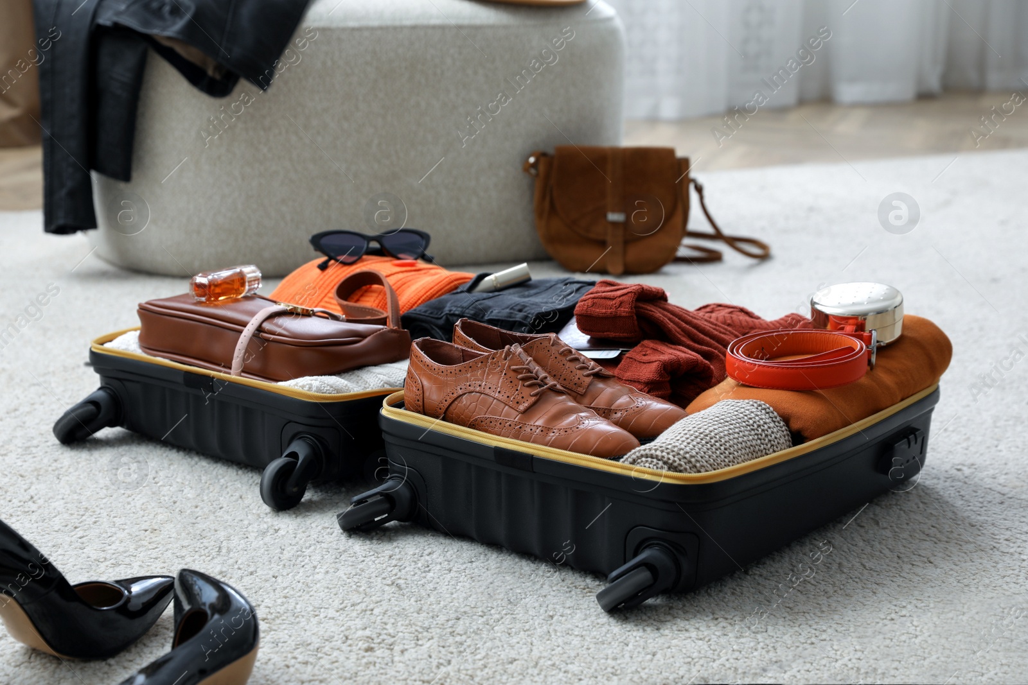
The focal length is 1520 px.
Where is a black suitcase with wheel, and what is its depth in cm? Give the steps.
Position in the image: (635, 500)
Opposite edges: (338, 517), (914, 484)
Apparent size = √((914 − 338)² + (517 − 484)²) = 577 px
True size ≈ 53.7 cm
Distance from the camera = focal length × true size / apparent size = 1520 × 53.7 / 577 = 141.5 cm
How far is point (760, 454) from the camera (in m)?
1.39
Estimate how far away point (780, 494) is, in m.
1.41
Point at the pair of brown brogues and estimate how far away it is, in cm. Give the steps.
Position in the image: (531, 392)
Opposite edges: (411, 361), (683, 417)
Apparent size = √((683 − 411)² + (417 − 361)²) = 278 px
True size ≈ 26.5 cm
Distance from the camera = focal length × true size / apparent size = 1520 × 26.5 / 278 = 144.9 cm
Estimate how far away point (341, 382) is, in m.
1.57
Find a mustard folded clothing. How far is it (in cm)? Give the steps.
Position in the image: (858, 395)
Opposite edges: (688, 413), (951, 355)
Apparent size = √((951 − 688)² + (413 − 355)²) = 269 px
True size ≈ 26.6 cm
Distance from the camera = focal length × true size / apparent size = 1520 × 26.6 / 269 = 150.3 cm
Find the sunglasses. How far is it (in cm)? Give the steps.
Position in the image: (365, 246)
Opposite edges: (313, 246), (428, 243)
Apparent size = √((428 − 313)² + (246 − 243)²) = 115 px
True size ≈ 14.1 cm
Distance from the camera = focal length × true size / apparent size = 1520 × 14.1 / 115 = 186.4 cm
